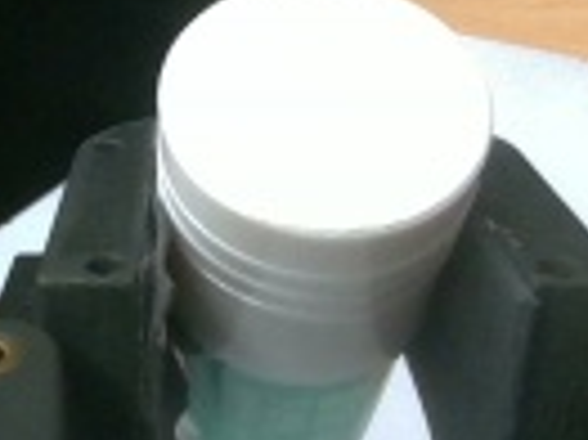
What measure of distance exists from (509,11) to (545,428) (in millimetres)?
557

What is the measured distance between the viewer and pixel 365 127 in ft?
0.257

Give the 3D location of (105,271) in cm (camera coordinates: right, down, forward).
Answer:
(-1.5, 0.4, 7.5)

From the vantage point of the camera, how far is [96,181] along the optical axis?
87 millimetres

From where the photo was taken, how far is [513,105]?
491 mm

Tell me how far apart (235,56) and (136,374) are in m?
0.027

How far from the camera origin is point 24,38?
1143 mm

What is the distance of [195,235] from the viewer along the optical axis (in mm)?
78

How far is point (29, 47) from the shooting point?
3.772 feet

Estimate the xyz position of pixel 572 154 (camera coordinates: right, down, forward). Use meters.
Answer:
(0.122, -0.030, 0.448)

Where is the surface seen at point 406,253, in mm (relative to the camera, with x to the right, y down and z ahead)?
(8, 2, 78)

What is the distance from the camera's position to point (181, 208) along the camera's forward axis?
77 millimetres

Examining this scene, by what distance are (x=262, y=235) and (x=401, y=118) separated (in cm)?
1.5

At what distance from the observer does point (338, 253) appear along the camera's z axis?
0.246ft

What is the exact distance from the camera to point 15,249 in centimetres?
51.1
